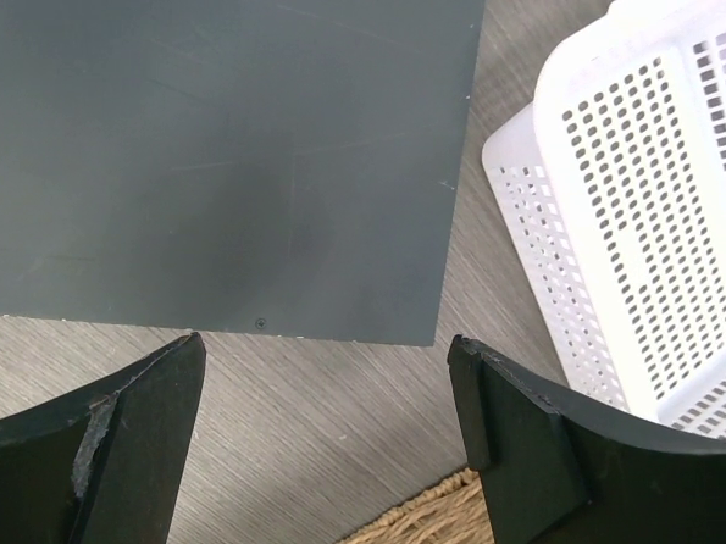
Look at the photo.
For the white perforated basket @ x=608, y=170, what's the left/right correction for the gripper?
A. left by 20.0 cm B. right by 20.0 cm
B.
How far does the hand have to reach forward to get level with the white perforated basket?
A. 30.0 cm B. 20.9 cm C. 43.0 cm
B.
